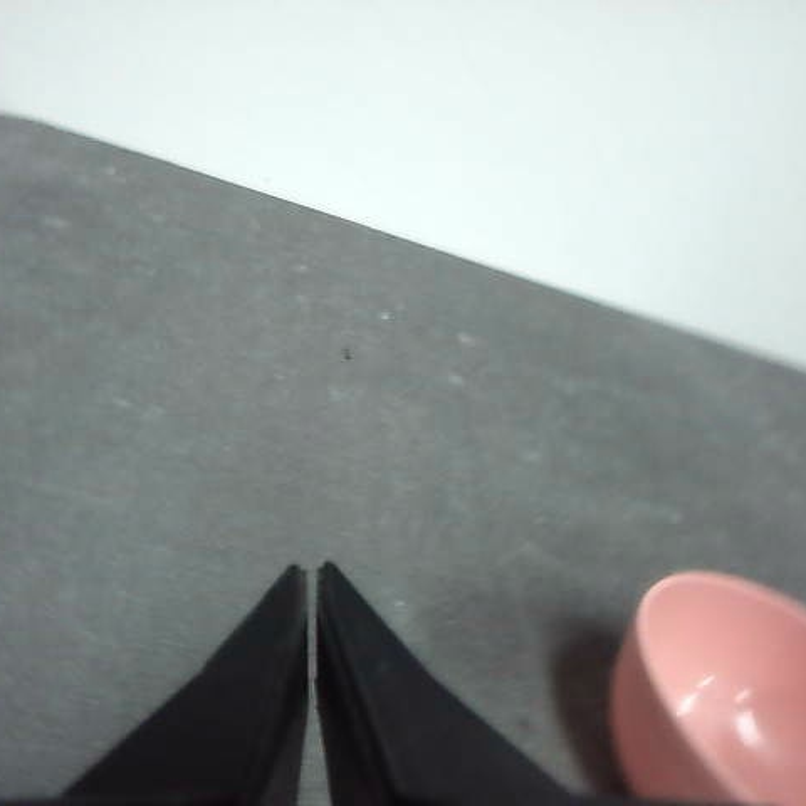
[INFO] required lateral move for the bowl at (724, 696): right
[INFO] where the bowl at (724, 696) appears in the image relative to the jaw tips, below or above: below
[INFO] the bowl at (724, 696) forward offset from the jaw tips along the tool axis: 133 millimeters
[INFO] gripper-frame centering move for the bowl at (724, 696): right by 158 millimeters, then down by 139 millimeters
